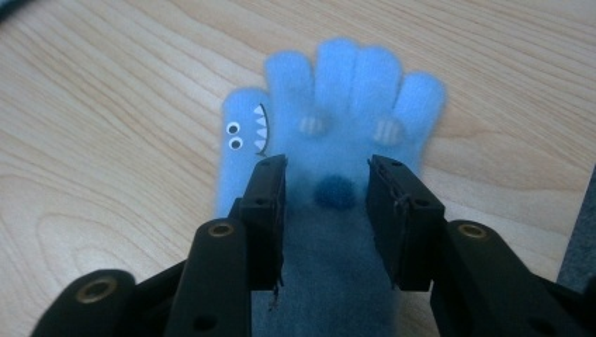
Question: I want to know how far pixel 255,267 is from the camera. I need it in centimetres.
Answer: Around 7.5 centimetres

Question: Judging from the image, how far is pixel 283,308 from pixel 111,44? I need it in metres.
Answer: Around 0.148 metres

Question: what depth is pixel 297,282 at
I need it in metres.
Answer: Around 0.084 metres

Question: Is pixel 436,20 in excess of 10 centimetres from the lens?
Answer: Yep

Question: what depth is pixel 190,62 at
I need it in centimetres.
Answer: Around 14.3 centimetres

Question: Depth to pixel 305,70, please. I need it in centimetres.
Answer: Around 13.0 centimetres

